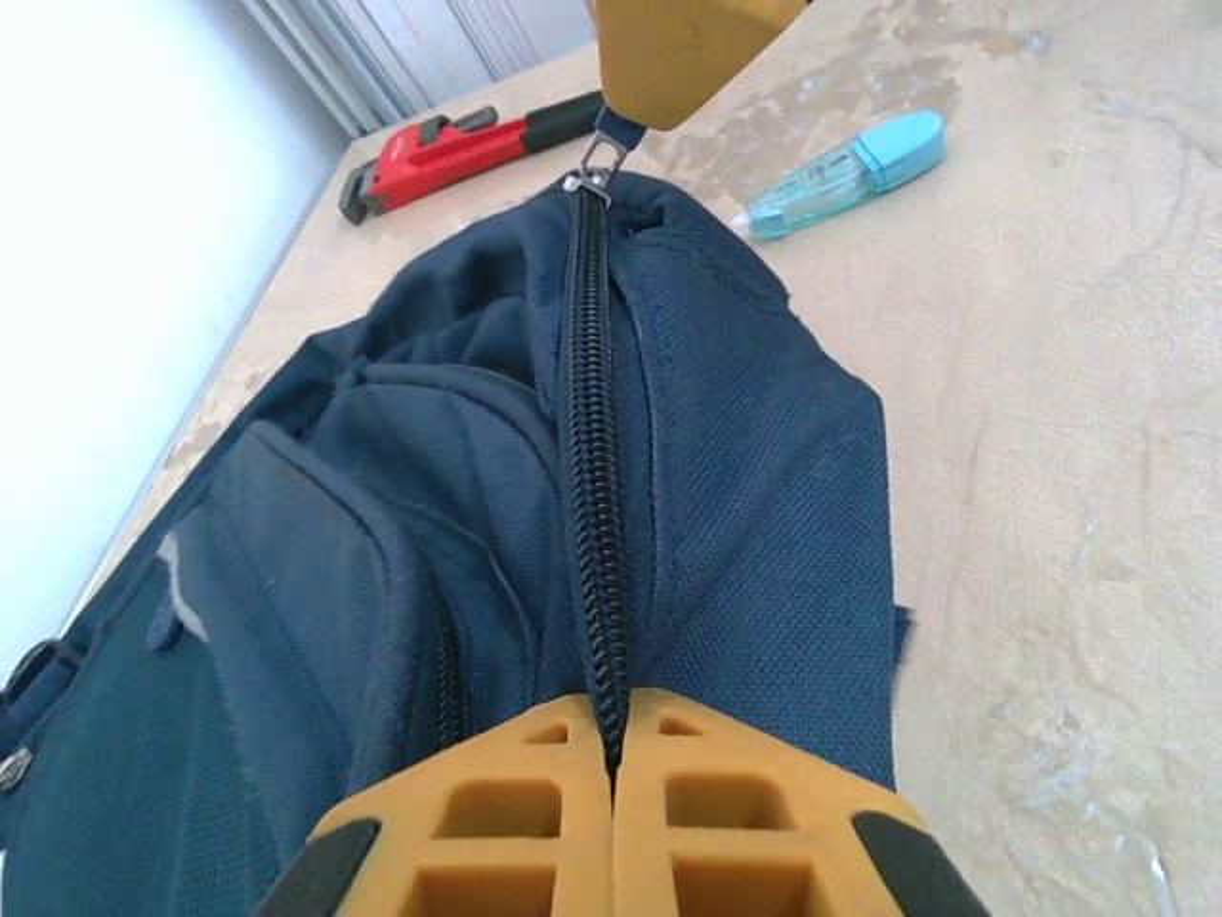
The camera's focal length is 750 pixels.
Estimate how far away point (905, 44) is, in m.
0.37
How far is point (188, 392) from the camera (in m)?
0.58
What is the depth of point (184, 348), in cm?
57.9
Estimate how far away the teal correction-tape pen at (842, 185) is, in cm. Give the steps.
Real size ≈ 2.6 cm
Edge pixels: (827, 153), (853, 206)
Apparent size = √((853 - 827)² + (206 - 153)²) = 59 px
Distance = focal length · real size / apparent size = 750 · 2.6 / 59 = 33.1 cm
